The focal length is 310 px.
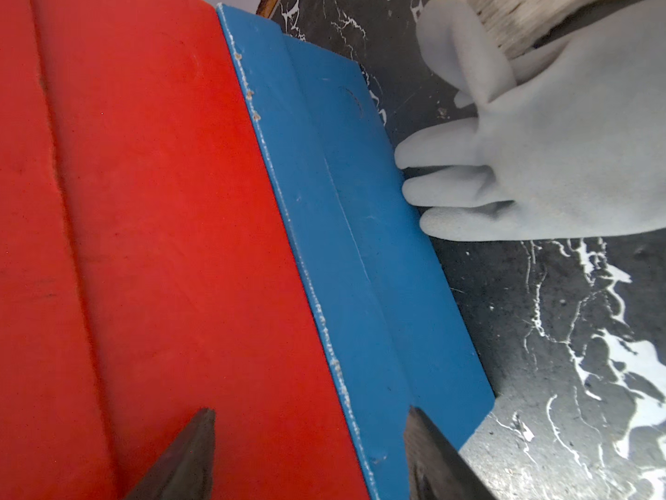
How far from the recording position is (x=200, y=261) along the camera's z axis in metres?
0.109

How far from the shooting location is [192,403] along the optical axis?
9.2 cm

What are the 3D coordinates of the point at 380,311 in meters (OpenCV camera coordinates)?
(0.024, 0.029, 0.161)

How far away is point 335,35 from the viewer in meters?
0.263

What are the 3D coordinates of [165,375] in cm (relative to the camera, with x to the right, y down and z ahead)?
(-5.0, 3.5, 9.0)

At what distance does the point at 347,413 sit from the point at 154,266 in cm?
9.1

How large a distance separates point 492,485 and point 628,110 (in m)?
0.216

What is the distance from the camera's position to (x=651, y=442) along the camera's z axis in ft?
0.521

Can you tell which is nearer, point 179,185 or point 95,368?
point 95,368

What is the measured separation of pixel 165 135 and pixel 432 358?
0.166 meters

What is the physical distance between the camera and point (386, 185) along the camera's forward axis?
0.690ft

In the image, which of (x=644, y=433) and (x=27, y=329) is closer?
(x=27, y=329)

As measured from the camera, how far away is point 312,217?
15.2 centimetres

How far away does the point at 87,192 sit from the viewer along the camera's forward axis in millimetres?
92

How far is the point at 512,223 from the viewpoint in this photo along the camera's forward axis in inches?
6.73

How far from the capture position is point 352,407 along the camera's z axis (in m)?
0.130

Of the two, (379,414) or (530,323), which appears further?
(530,323)

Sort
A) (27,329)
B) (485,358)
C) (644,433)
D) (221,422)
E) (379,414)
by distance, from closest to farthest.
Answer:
(27,329), (221,422), (379,414), (644,433), (485,358)

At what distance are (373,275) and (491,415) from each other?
0.127 metres

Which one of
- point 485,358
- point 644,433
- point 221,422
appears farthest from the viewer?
point 485,358

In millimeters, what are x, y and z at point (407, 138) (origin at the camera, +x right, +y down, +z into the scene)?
(49, -70, 213)

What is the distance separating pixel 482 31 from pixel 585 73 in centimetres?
4.7

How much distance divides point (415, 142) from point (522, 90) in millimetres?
72
